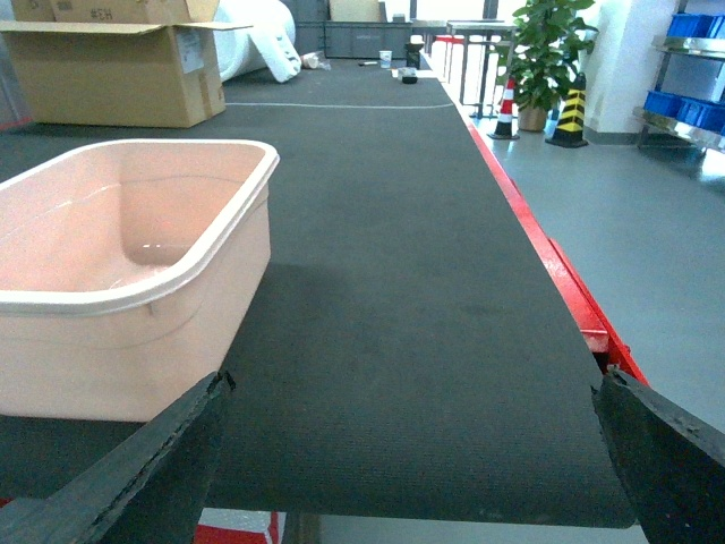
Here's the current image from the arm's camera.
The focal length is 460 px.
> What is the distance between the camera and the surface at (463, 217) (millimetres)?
It's about 737 mm away.
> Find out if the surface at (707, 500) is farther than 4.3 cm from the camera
yes
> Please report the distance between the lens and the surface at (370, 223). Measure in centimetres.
Its depth is about 71.1 cm.
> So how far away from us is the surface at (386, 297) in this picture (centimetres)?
Around 52.6 cm.
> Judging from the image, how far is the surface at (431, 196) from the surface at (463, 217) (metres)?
I'd say 0.103 m.
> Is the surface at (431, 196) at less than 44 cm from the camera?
no
